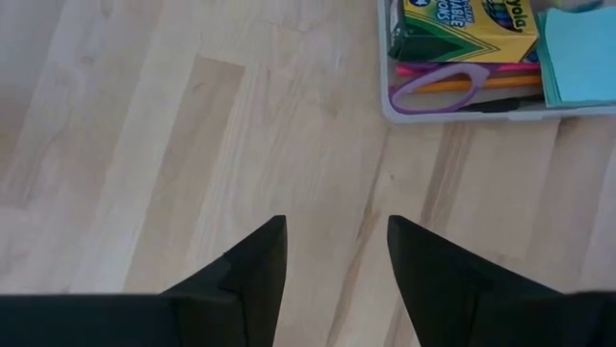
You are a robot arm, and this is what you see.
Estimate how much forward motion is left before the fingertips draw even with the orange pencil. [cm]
Approximately 17.6 centimetres.
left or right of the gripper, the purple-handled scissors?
Right, that's it.
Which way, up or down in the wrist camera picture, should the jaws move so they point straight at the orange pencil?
Head up to aim at the orange pencil.
